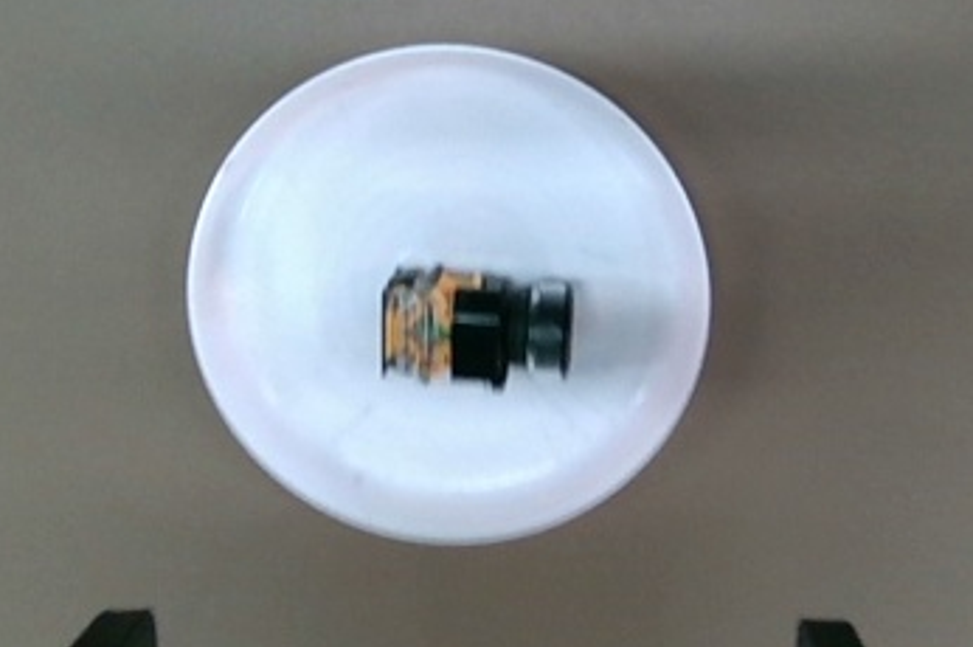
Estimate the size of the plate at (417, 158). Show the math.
Actual span ≈ 18.3 cm
Edges: (189, 293), (707, 293)
Apparent span = 707 - 189 = 518 px
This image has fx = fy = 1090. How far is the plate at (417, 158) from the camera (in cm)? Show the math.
Distance from the camera = focal length × actual span / apparent span = 1090 × 18.3 / 518 = 38.5 cm
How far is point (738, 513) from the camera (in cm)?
42.7
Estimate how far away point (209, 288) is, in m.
0.388
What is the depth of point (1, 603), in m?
0.435
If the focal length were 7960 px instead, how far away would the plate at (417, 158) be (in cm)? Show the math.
Distance from the camera = focal length × actual span / apparent span = 7960 × 18.3 / 518 = 281.2 cm
